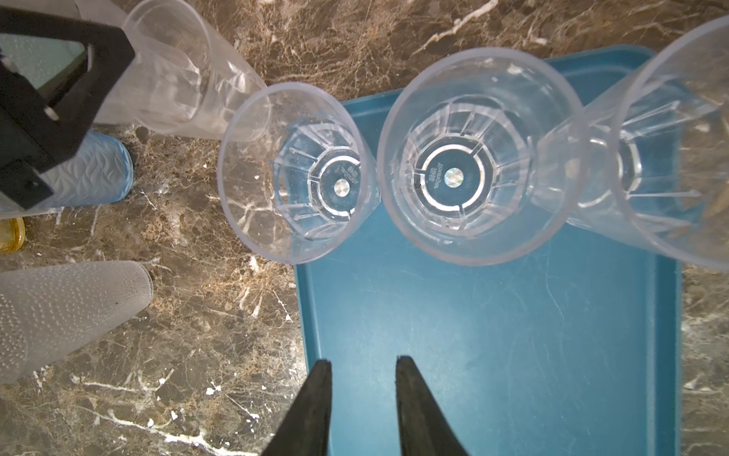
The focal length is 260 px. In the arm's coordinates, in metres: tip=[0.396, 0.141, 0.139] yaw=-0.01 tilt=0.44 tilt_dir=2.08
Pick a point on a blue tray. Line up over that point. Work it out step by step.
Blue tray: pixel (540, 341)
Going straight down, the gripper lands at: (397, 279)
Error right in the picture ~ 0.109 m
Error up in the picture ~ -0.037 m
Picture right, in the arm's axes = (cos(yaw), sin(yaw)) = (cos(-0.01), sin(-0.01)) = (1.000, -0.010)
Picture up, in the arm's axes = (-sin(yaw), cos(yaw)) = (0.010, 1.000)
Move = error right * picture right + error up * picture up = 0.109 * (1.000, -0.010) + (-0.037) * (0.010, 1.000) = (0.109, -0.038) m
Goal = tip + move = (0.396, 0.141) + (0.109, -0.038) = (0.505, 0.103) m
Distance to move = sqrt(0.109**2 + (-0.038)**2) = 0.115 m
Already lined up (within 0.02 m)? 0.115 >= 0.02, so no
